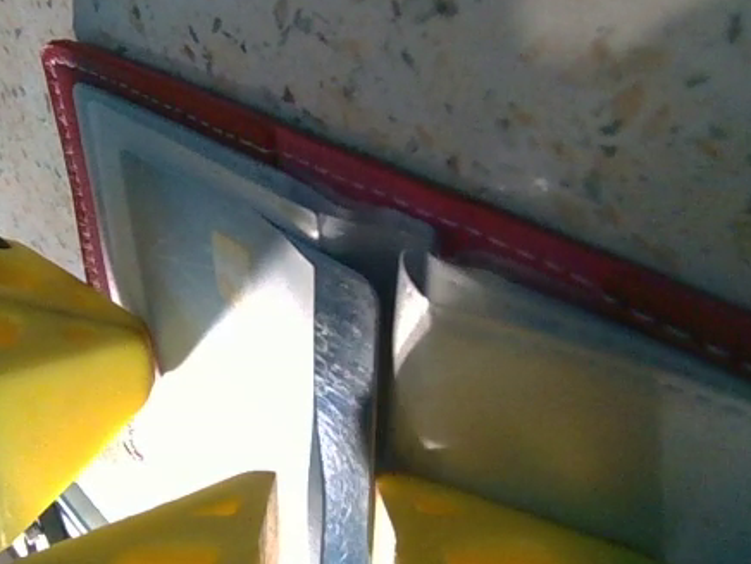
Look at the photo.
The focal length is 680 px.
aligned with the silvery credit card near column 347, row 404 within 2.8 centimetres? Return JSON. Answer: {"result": true}
